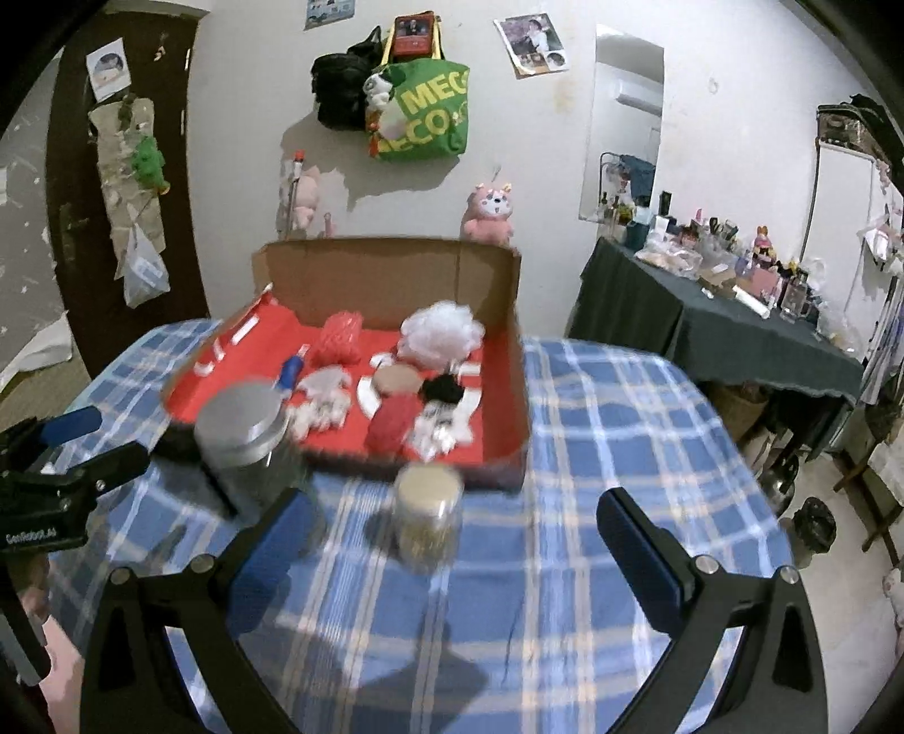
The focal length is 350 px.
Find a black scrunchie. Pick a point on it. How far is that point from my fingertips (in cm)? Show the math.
Where the fingertips would meet: pixel (455, 487), depth ≈ 12.9 cm
Black scrunchie: pixel (444, 387), depth ≈ 35.0 cm
Ahead = object depth - fingertip depth = 35.0 - 12.9 = 22.1 cm
Right of the fingertips ≈ -1.0 cm
Down from the fingertips ≈ -4.1 cm
Distance = sqrt(ahead^2 + right^2 + down^2) = sqrt(22.1^2 + (-1.0)^2 + (-4.1)^2) = 22.5 cm
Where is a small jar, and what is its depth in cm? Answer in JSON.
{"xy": [426, 509], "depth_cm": 18.3}
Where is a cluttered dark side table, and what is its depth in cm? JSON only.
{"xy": [705, 316], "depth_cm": 64.3}
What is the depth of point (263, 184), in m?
1.09
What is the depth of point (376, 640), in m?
0.18
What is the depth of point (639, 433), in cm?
34.0
